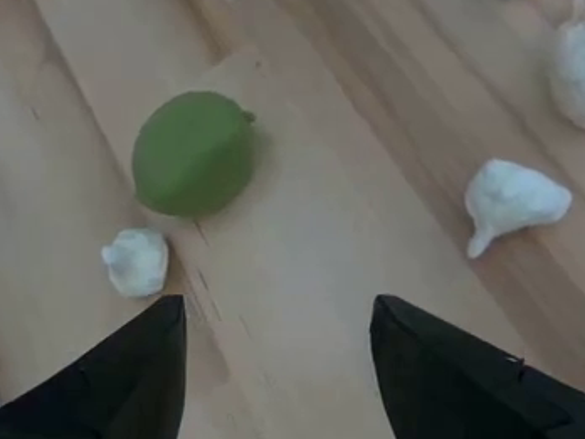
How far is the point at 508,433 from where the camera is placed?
65 millimetres

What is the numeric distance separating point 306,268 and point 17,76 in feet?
0.690

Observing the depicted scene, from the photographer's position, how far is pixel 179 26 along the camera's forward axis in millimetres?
289

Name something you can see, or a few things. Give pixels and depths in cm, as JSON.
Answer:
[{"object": "small garlic bulb", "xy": [137, 259], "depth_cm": 24.1}, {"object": "green fruit", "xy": [190, 153], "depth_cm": 22.8}]

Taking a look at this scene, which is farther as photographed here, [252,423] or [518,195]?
[252,423]

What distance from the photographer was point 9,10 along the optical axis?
323mm

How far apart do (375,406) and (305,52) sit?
0.164 metres

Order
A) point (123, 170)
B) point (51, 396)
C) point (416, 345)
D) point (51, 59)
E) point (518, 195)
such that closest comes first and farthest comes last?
point (51, 396), point (416, 345), point (518, 195), point (123, 170), point (51, 59)

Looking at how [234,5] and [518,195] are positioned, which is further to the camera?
[234,5]

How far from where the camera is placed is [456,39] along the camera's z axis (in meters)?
0.252

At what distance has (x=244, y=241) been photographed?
254 mm

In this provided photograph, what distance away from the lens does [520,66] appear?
0.797 ft

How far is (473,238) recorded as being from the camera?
218mm

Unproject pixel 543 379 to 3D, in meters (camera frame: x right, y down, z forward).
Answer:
(0.032, 0.021, 0.074)

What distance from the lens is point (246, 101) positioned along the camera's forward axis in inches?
10.61

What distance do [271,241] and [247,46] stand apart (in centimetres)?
10.2

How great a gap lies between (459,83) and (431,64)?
0.015 meters

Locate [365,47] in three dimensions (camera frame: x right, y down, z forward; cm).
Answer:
(3.3, -8.0, 26.1)
